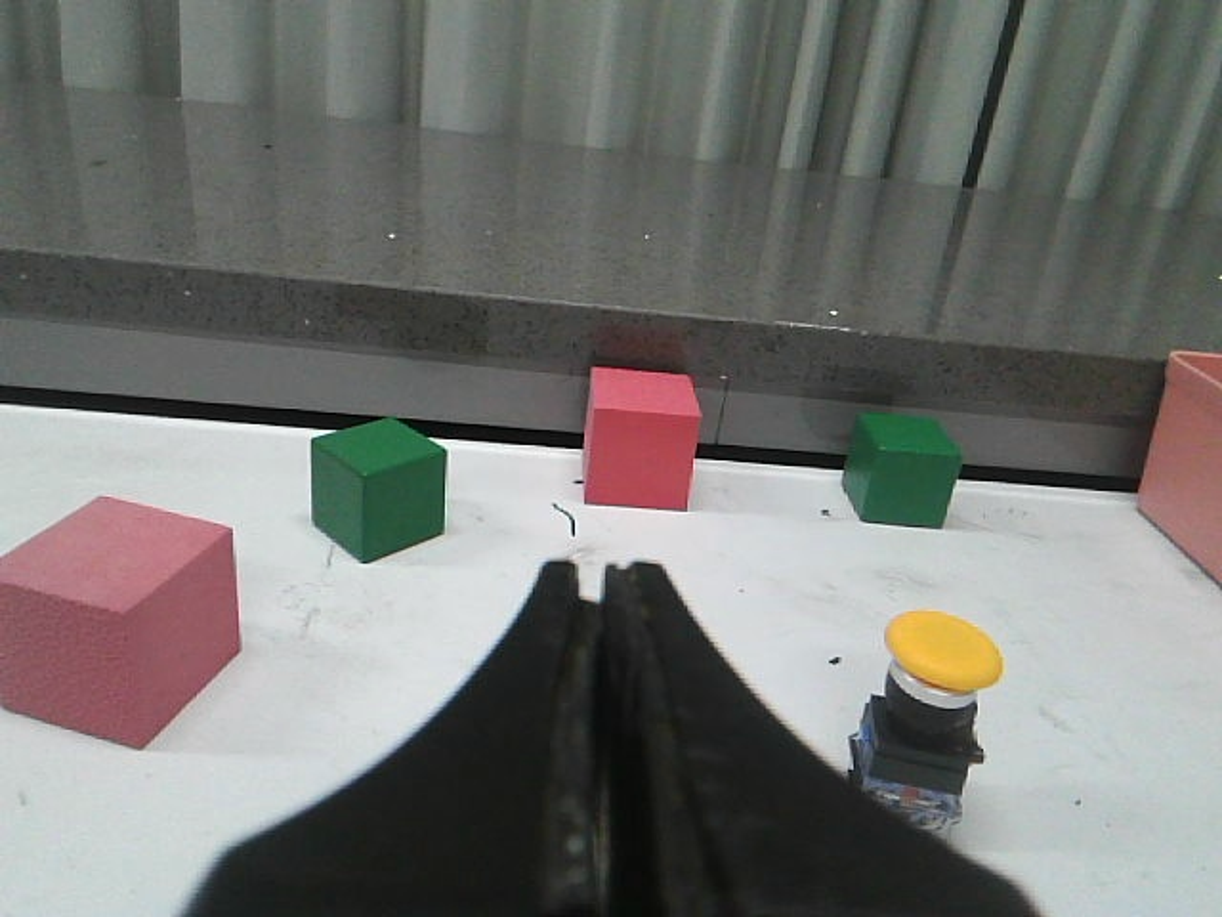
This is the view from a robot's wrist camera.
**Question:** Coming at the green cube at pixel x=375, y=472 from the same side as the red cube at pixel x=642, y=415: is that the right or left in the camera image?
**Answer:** right

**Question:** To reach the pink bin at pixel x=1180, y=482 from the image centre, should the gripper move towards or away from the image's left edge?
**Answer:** away from

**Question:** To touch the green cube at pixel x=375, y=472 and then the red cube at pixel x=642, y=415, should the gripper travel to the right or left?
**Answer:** right

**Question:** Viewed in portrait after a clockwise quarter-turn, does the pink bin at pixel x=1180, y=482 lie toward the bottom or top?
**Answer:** bottom

